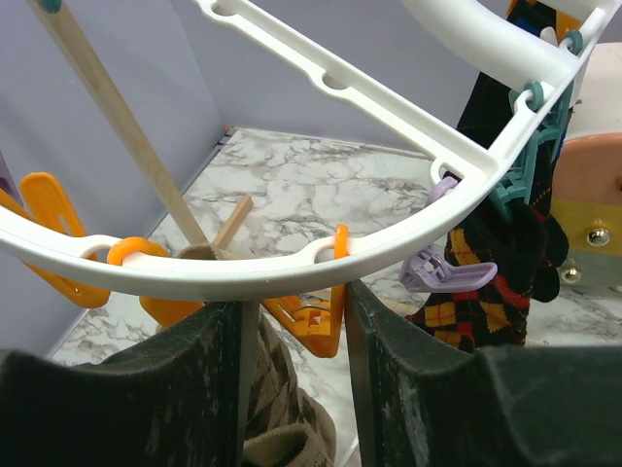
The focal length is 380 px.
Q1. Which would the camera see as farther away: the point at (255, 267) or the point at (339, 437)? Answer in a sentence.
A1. From the camera's viewpoint, the farther of the point at (255, 267) and the point at (339, 437) is the point at (339, 437).

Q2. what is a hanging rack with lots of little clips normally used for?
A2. hanging up small laundry to dry

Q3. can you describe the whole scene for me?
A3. a white plastic hanging rack with orange, purple and teal clips curves across the view, with fabric items hanging near it. two black gripper fingers are at the bottom, close to an orange clip. behind it all there's a white marble-patterned surface and plain grey walls.

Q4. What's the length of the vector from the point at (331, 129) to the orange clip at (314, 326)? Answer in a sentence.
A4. From the point at (331, 129) to the orange clip at (314, 326) it is 0.682 meters.

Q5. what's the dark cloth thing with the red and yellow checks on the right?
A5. it looks like a plaid sock hanging from a teal clip.

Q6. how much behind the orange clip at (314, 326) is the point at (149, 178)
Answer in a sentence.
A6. How much farther the point at (149, 178) is than the orange clip at (314, 326) from the camera: 0.321 meters.

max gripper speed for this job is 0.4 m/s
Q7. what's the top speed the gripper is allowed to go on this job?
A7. 0.4 m/s

